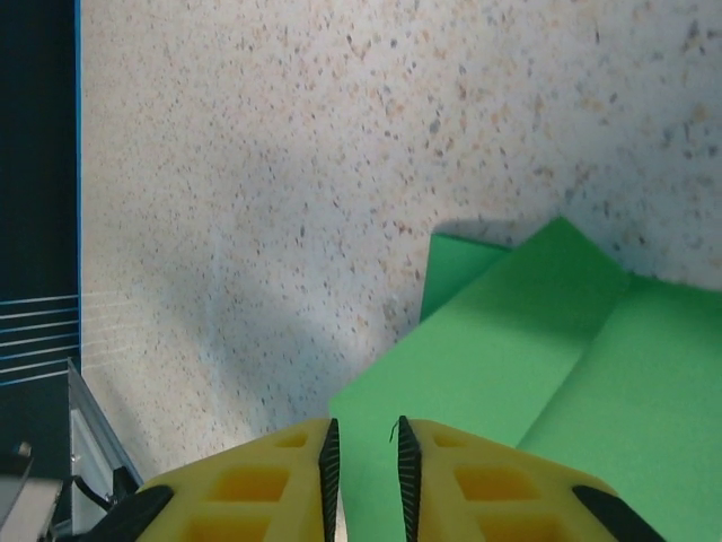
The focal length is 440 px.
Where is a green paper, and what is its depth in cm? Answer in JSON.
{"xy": [485, 364], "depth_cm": 14.2}
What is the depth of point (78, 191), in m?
0.510
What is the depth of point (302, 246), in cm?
21.7
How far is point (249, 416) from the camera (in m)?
0.267
